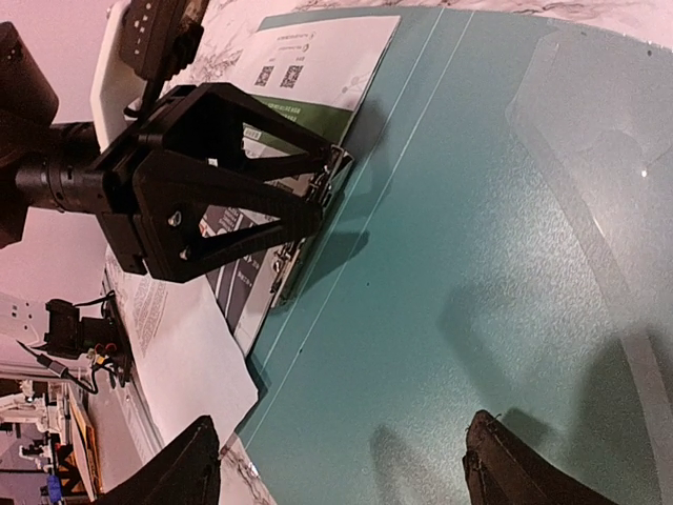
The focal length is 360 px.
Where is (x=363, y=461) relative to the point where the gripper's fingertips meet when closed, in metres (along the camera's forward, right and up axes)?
(0.063, 0.011, -0.051)

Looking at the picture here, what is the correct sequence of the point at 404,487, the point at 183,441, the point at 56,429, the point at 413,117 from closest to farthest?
the point at 183,441 → the point at 404,487 → the point at 413,117 → the point at 56,429

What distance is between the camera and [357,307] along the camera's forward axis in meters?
0.175

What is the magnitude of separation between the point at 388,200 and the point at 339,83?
0.093m

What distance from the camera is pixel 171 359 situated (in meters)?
0.316

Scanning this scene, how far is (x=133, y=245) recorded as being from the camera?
0.489ft

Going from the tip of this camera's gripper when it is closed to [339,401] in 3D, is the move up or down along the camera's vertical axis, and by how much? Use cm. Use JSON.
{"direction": "down", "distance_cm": 2.4}

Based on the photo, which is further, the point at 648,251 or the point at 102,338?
the point at 102,338

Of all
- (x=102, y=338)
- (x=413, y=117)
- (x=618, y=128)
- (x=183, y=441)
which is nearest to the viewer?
(x=183, y=441)

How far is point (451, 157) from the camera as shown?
153 mm

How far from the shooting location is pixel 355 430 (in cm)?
16.2

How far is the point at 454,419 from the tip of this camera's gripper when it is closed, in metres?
0.062

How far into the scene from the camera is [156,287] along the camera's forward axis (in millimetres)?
372

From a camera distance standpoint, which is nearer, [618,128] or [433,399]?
[618,128]

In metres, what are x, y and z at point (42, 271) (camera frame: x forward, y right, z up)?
(0.572, -0.617, -0.045)

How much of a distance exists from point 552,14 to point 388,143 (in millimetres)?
110

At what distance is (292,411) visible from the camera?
0.635ft

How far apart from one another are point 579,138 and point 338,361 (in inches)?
5.99

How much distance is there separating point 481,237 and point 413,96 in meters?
0.084

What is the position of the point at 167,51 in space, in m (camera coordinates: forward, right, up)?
(0.123, -0.071, 0.084)

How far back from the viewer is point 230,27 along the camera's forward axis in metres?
0.381

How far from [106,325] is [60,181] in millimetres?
444

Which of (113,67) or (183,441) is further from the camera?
(113,67)

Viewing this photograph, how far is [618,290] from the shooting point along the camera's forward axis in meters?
0.098

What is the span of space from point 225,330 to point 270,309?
53 millimetres

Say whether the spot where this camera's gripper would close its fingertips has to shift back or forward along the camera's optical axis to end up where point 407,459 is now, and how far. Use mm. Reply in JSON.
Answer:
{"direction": "forward", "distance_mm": 48}

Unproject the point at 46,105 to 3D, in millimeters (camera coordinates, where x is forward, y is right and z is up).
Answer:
(137, -156, 77)
